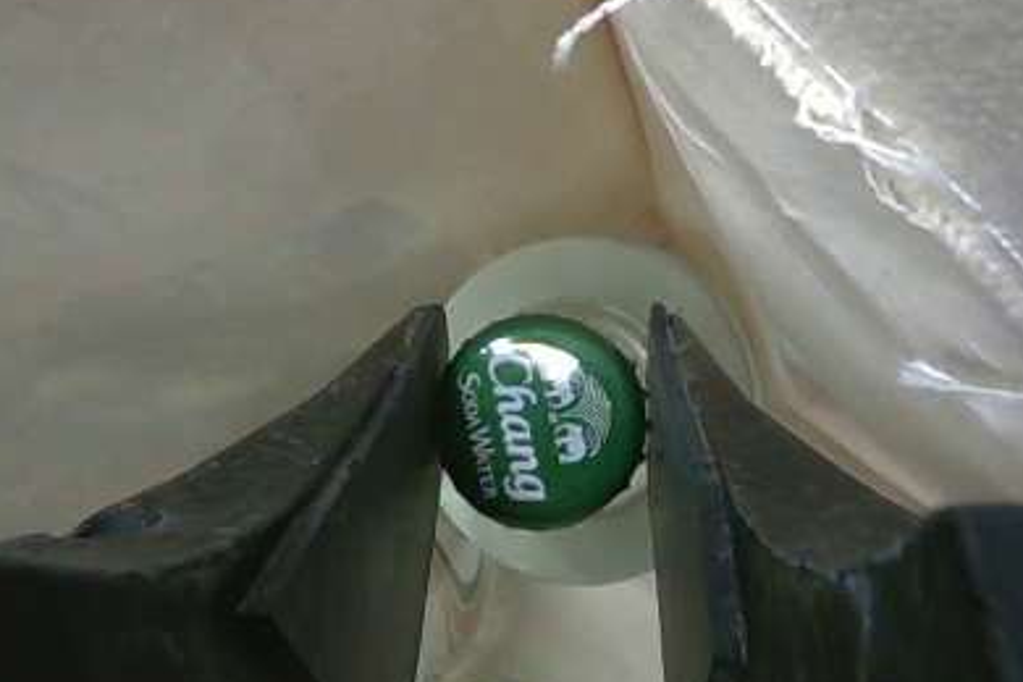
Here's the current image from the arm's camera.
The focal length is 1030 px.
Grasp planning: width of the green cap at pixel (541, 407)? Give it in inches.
1.0 in
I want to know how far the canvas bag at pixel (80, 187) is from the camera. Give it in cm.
11.4 cm
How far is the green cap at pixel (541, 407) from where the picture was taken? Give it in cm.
12.9 cm
